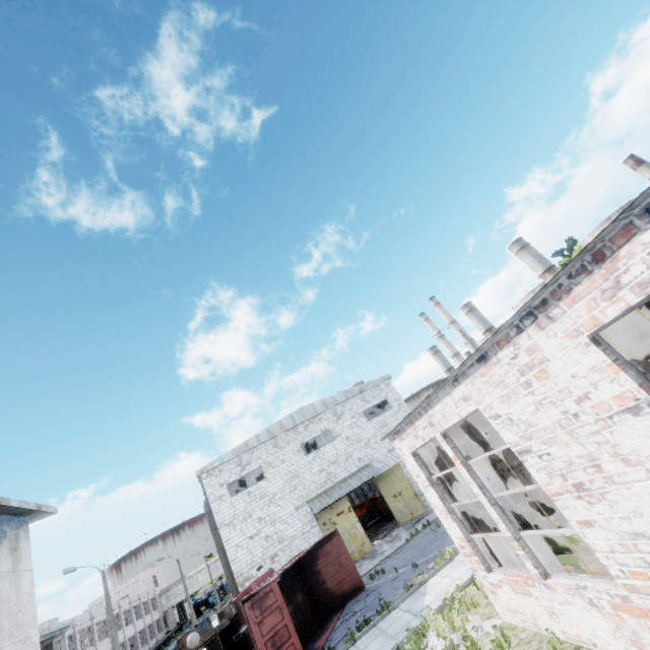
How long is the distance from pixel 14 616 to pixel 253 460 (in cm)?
1977

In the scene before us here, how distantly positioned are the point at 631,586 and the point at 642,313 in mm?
4599

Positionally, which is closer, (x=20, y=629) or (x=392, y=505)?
(x=20, y=629)

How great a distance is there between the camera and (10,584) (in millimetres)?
7383

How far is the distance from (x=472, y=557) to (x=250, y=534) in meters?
20.1

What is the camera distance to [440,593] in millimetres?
11492

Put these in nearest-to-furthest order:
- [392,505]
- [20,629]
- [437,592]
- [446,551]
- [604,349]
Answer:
[604,349]
[20,629]
[437,592]
[446,551]
[392,505]

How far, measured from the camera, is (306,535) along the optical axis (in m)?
24.0

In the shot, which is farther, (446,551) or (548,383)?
(446,551)

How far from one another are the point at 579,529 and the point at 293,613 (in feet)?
48.6

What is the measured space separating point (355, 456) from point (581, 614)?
2280 centimetres

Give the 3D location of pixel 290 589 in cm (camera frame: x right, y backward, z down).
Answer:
(-164, -1565, 1274)

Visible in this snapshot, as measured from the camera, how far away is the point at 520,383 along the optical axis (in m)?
5.21

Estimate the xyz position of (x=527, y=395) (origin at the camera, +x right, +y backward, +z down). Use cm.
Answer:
(323, -518, 112)

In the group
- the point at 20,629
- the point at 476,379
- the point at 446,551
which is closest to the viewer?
the point at 476,379

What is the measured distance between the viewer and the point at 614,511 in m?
4.57

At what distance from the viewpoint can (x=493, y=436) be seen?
34.0ft

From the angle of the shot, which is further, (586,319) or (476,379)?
(476,379)

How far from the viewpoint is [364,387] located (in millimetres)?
31047

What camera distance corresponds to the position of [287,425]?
92.0 ft

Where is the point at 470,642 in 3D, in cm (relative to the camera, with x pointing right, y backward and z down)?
(332, -741, 724)

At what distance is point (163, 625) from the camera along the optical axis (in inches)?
2356

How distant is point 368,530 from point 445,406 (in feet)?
108
